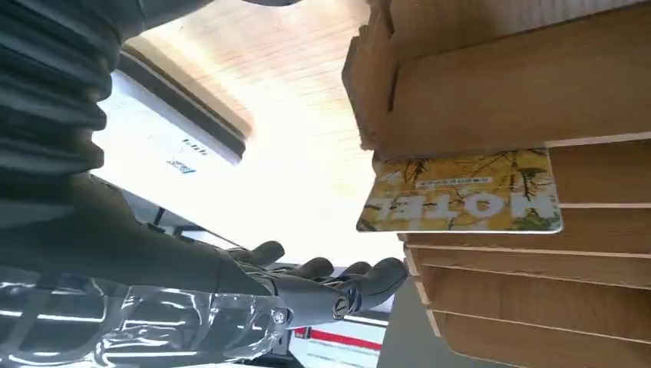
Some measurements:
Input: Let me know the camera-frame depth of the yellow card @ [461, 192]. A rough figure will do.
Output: 10 centimeters
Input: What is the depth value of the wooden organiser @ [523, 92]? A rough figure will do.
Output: 11 centimeters
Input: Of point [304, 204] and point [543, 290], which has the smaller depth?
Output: Point [543, 290]
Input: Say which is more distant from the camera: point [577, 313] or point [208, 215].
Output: Point [208, 215]
